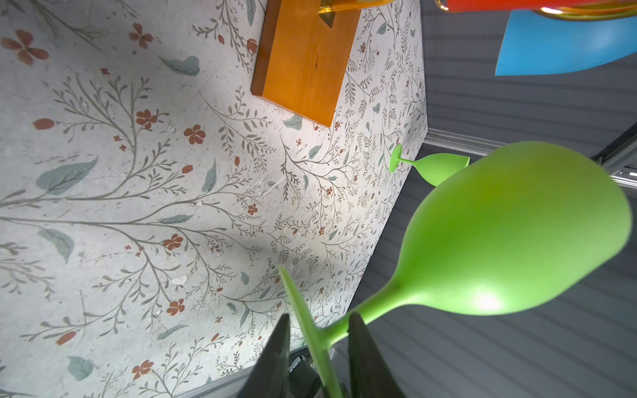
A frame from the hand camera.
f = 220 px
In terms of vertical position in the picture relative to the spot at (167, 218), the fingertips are further down.
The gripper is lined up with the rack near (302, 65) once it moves 16 mm to the left and 99 mm up.
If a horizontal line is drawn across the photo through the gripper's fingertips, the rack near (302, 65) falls above it.
